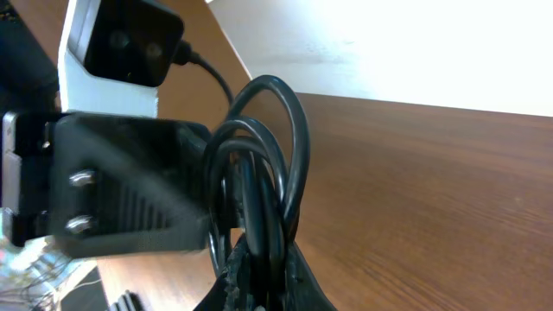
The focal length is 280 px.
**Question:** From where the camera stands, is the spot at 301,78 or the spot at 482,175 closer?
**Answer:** The spot at 482,175.

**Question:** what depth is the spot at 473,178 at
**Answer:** About 18.7 in.

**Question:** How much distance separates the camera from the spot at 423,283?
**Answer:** About 15.7 in.

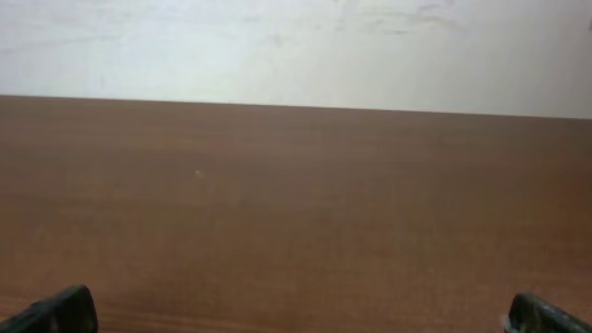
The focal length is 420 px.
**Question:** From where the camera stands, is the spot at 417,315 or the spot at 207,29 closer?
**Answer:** The spot at 417,315.

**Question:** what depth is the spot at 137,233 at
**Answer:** About 14.9 in.

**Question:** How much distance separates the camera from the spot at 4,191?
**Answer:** About 17.0 in.

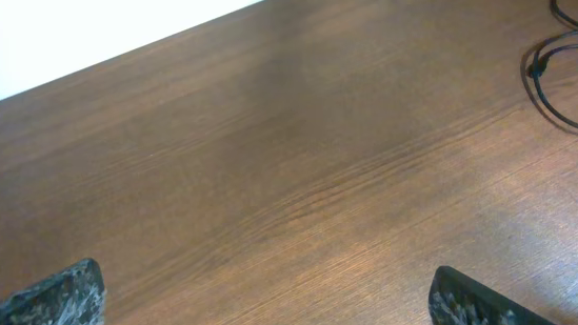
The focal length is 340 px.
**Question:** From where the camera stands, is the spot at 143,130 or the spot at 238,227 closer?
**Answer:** The spot at 238,227.

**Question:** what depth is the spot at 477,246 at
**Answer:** About 16.3 in.

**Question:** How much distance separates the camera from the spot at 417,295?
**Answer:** About 15.3 in.

